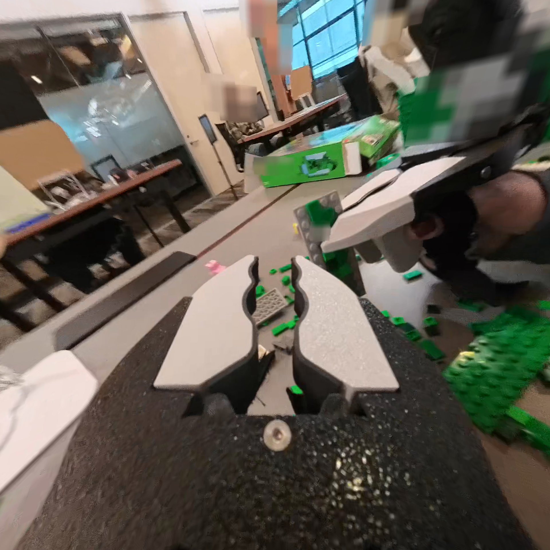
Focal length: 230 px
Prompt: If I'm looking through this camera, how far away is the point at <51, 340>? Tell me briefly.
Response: The point at <51, 340> sits about 38.1 centimetres away.

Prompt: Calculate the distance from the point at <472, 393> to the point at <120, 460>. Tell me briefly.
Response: About 18.1 centimetres apart.

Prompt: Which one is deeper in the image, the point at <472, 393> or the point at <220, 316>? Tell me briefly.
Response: The point at <472, 393>, by depth.

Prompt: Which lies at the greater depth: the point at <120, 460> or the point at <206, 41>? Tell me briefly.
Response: The point at <206, 41> is the more distant one.

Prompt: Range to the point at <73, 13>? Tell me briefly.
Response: The point at <73, 13> sits about 254.7 centimetres away.

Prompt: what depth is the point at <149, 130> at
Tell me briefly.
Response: Roughly 333.6 centimetres.

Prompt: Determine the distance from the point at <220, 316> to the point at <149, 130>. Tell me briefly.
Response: Somewhere around 426.6 centimetres.

